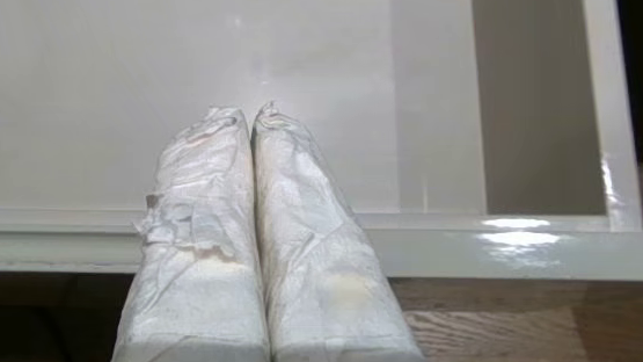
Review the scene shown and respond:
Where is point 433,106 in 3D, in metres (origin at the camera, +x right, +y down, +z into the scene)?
(0.074, -0.051, 0.527)

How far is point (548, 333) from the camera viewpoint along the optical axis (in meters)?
0.93

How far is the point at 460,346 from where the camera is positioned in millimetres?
905

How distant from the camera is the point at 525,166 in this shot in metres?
0.46

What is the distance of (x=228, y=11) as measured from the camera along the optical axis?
0.52m

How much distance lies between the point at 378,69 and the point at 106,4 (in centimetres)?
19.6

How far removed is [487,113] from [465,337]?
454 mm

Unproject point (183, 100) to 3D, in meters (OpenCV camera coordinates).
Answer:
(-0.094, -0.055, 0.504)

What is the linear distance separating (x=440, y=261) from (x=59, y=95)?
1.021 feet

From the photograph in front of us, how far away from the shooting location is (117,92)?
1.636 ft

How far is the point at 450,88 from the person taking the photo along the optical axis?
1.742 feet

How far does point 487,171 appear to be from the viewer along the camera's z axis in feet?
1.70

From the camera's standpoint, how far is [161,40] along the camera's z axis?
1.679 ft

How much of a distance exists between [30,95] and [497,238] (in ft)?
1.10

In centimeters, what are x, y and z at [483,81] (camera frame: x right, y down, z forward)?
(10.6, -6.6, 52.5)

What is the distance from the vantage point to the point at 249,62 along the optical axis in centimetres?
51.7
